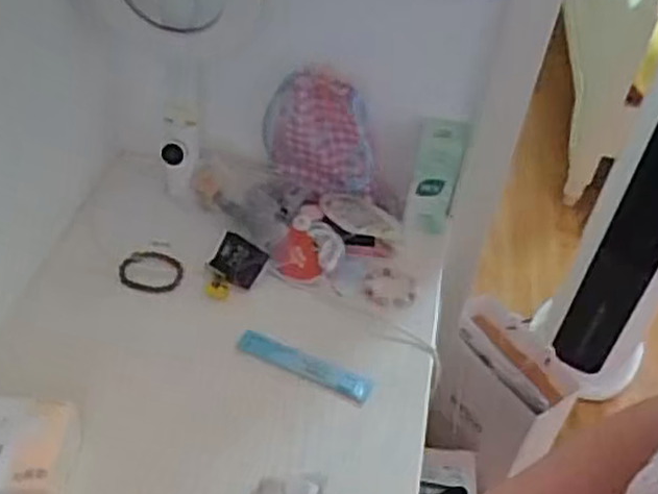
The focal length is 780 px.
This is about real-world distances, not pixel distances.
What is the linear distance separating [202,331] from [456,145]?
1.243 ft

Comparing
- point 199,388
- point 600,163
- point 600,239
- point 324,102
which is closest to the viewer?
point 199,388

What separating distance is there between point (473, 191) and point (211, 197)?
1.100 feet

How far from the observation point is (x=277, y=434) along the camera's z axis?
2.561ft

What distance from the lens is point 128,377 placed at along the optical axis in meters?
0.800

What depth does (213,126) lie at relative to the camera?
100.0 cm

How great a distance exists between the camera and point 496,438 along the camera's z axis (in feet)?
5.100

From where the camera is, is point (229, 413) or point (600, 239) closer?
point (229, 413)

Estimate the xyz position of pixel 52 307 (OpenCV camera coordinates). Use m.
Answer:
(-0.300, 0.066, 0.847)

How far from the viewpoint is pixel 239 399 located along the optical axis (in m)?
0.809

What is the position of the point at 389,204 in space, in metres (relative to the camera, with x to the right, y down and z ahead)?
(0.080, -0.056, 1.040)

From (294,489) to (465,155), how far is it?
459mm

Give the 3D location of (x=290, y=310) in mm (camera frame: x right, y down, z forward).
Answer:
(-45, 73, 907)

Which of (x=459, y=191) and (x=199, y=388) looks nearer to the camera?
(x=199, y=388)

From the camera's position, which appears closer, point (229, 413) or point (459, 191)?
point (229, 413)

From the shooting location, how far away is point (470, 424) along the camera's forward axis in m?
1.547

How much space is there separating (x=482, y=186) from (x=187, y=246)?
37.9 centimetres

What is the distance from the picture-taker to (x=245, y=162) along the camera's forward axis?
3.399ft

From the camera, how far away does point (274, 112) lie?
0.988 meters

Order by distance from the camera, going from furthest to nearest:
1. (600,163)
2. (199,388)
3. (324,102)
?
(600,163) > (324,102) > (199,388)

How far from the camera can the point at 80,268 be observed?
35.55 inches

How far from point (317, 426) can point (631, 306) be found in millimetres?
1190

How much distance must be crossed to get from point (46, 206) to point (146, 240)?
0.407 ft
